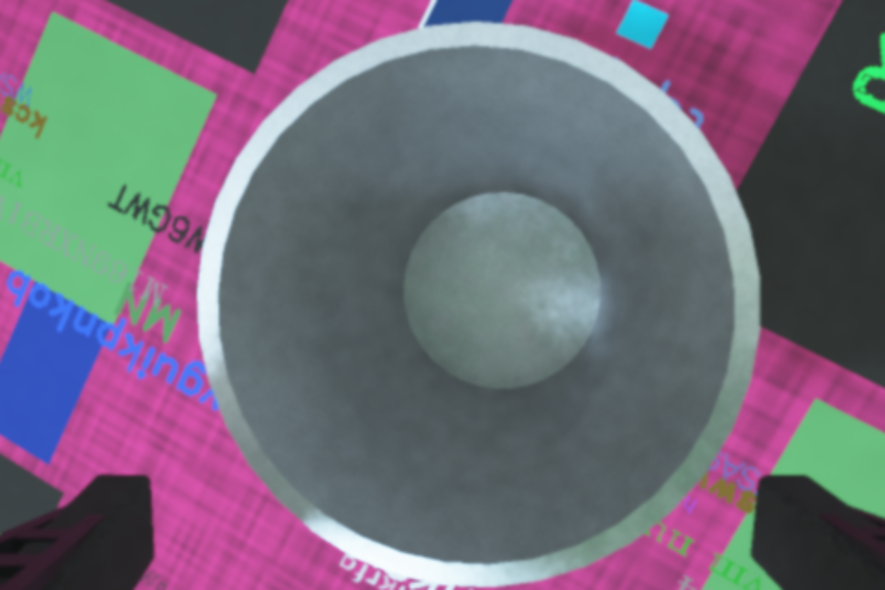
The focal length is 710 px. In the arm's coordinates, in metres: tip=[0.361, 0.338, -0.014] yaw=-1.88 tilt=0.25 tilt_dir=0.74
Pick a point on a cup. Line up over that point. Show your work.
Cup: at (479, 305)
Where the gripper would land: (467, 491)
Error right in the image ~ -0.004 m
Error up in the image ~ 0.028 m
Image right, in the arm's axes = (cos(yaw), sin(yaw)) = (cos(-1.88), sin(-1.88)) = (-0.304, -0.953)
Image up, in the arm's axes = (-sin(yaw), cos(yaw)) = (0.953, -0.304)
Move = error right * image right + error up * image up = -0.004 * (-0.304, -0.953) + 0.028 * (0.953, -0.304) = (0.028, -0.005) m
New position = tip + move = (0.361, 0.338) + (0.028, -0.005) = (0.389, 0.333) m
Length of the move = sqrt(0.028**2 + (-0.005)**2) = 0.028 m
Already lined up (within 0.02 m)? 0.028 >= 0.02, so no
